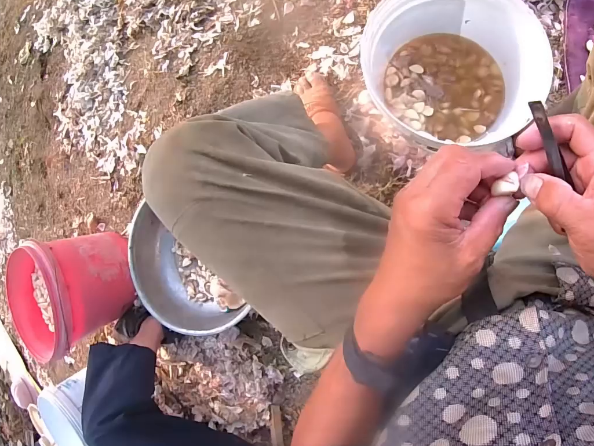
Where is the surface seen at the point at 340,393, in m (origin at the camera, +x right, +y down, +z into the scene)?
(0.035, 0.153, 0.296)

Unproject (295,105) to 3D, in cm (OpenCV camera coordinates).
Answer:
(-1.0, -20.3, 60.0)

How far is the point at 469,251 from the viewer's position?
226 mm

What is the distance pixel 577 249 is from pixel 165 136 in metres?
0.371

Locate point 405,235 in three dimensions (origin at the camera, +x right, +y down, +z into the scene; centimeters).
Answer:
(7.5, 0.8, 24.0)

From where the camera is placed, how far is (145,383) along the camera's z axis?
746mm

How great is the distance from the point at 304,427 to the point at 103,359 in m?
0.619

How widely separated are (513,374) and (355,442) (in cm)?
16.3

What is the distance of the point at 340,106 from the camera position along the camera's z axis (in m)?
0.789

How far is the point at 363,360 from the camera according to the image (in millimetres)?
274

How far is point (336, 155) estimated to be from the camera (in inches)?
27.80

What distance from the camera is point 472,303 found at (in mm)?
303

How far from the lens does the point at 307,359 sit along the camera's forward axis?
0.383 m

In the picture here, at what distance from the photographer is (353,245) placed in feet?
1.200

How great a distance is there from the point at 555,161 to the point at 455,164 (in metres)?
0.077

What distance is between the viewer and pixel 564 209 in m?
0.185
